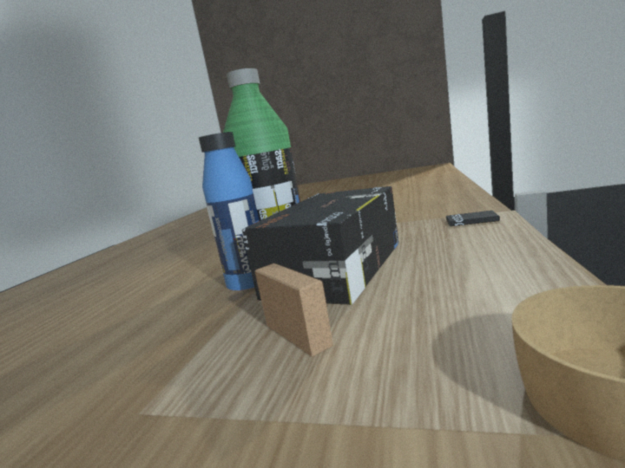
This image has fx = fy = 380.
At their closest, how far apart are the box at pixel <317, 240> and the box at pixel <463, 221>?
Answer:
About 7.3 cm.
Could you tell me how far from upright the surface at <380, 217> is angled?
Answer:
About 0 deg.
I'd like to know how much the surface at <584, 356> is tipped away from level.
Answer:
About 0 deg.
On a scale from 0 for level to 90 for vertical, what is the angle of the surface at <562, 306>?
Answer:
About 87 deg.
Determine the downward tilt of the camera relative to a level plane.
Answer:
About 14 deg.
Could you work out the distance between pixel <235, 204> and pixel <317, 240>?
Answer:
About 9.4 cm.
